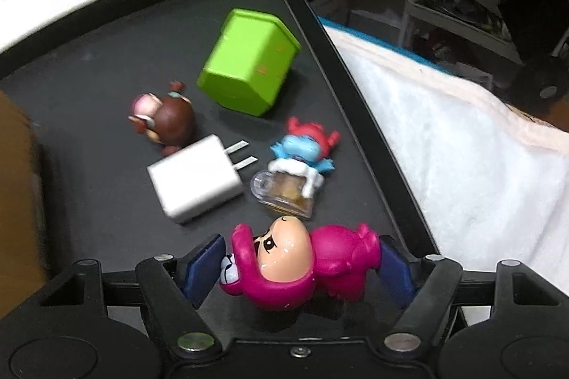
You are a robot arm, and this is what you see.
After the wrist spins the camera 180 degrees about its viewing axis, where does the black tray located at 76,76 appear, right or left?
right
Sweeping upward from the bottom border of the picture, would the pink figurine located at 278,269 be reached before the brown-haired figurine located at 168,120?
yes
